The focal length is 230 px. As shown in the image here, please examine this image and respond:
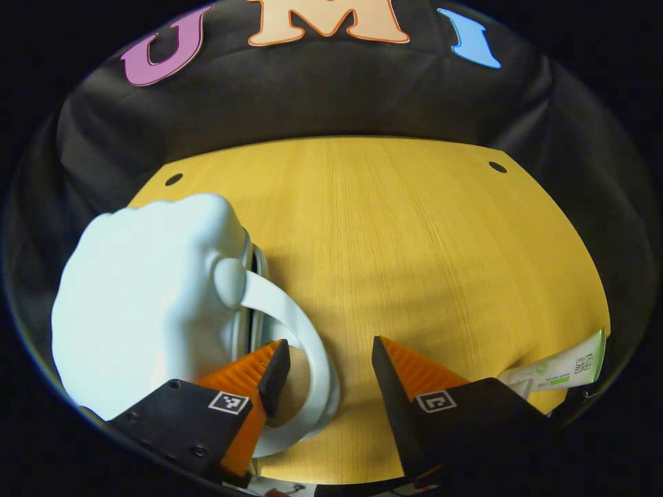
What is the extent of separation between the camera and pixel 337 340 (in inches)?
8.44

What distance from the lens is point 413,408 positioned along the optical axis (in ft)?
0.199

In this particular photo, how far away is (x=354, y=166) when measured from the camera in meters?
0.412

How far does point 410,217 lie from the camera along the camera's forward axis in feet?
1.062

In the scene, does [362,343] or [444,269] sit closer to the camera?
[362,343]

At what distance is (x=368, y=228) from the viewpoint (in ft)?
1.022

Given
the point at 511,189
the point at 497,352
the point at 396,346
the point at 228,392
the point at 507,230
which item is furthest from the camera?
the point at 511,189

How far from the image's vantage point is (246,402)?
0.060 m

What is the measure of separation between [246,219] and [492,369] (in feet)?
1.391

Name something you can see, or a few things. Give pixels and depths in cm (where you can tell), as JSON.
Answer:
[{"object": "small pale-blue suitcase", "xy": [144, 304]}, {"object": "wooden table", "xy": [414, 241], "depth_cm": 29.5}, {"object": "white-and-green skin care tube", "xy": [562, 366]}]

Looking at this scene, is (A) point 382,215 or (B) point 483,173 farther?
(B) point 483,173

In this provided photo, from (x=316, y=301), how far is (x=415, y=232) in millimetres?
180

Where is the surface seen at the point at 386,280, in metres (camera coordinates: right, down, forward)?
(0.067, 0.044, 0.260)

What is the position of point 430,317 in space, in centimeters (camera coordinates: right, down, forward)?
(11.6, 9.1, 22.7)

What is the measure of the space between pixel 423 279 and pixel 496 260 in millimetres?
139

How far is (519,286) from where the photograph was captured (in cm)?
23.8

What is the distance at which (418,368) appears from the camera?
94 millimetres

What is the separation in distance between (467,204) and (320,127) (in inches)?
15.35
